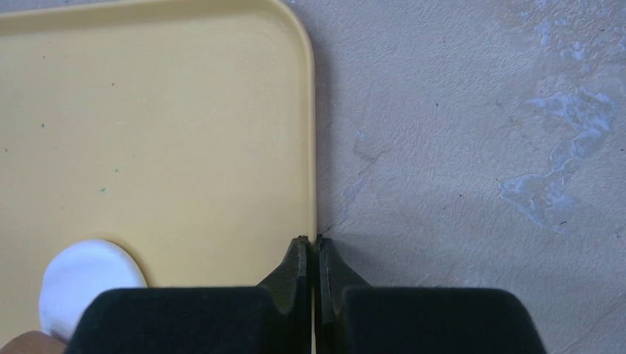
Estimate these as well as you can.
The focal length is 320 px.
To center on the yellow tray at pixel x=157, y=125, the arm must translate left.
